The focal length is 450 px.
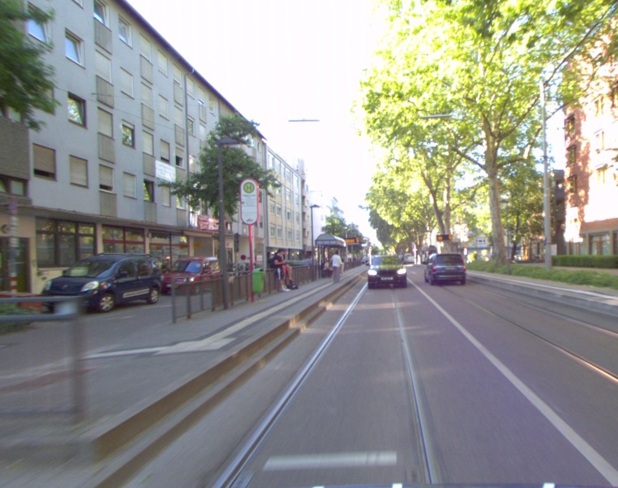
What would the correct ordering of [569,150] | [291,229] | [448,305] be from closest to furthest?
[448,305] → [569,150] → [291,229]

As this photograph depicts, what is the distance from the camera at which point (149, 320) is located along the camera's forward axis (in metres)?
14.4

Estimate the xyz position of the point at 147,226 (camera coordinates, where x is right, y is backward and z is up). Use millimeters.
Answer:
(-7949, -25491, 817)

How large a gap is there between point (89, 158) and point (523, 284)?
20688 millimetres

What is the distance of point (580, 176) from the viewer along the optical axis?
39393 mm

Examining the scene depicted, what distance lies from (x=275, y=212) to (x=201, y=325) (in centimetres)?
4707

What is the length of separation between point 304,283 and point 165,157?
12600 mm

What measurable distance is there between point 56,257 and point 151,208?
793 centimetres

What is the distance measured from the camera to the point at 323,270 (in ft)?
104

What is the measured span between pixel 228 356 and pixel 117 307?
10.5 metres

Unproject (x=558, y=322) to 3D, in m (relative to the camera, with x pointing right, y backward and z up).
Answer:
(6.15, -9.99, -1.93)

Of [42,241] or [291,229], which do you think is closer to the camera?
[42,241]

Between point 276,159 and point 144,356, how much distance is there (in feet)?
169

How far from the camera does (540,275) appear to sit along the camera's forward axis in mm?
20323

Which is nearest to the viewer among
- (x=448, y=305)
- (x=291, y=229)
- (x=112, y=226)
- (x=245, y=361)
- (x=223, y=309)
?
(x=245, y=361)

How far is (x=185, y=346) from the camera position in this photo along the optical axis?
8055 mm

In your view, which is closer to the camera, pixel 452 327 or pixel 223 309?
pixel 452 327

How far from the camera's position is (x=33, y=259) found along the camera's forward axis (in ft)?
64.9

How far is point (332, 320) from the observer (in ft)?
39.5

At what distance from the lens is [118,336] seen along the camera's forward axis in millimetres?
10503

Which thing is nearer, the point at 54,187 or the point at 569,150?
the point at 54,187

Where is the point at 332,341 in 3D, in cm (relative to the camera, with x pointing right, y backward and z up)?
(58, -921, -200)

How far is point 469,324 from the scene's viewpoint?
408 inches
